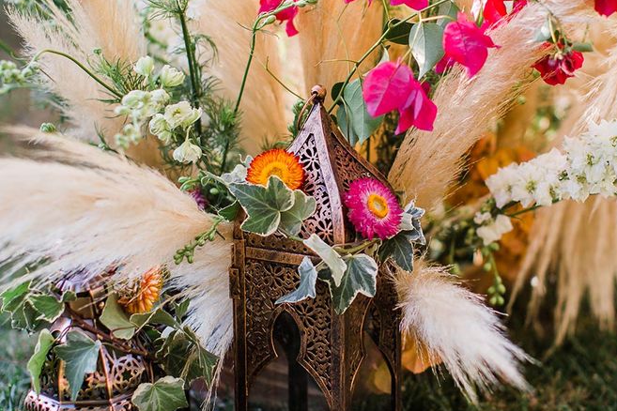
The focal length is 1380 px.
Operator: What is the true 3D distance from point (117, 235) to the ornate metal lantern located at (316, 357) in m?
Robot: 0.23m
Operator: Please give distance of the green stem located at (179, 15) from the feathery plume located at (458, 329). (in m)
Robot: 0.39m
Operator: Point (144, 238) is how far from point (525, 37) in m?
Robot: 0.39m
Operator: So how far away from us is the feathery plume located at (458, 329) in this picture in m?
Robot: 1.21m
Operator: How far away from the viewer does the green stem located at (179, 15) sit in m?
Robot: 1.29m
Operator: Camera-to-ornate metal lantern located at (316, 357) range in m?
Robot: 1.28m
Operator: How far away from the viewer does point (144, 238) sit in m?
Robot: 1.20m
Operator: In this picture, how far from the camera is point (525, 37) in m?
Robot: 1.26m
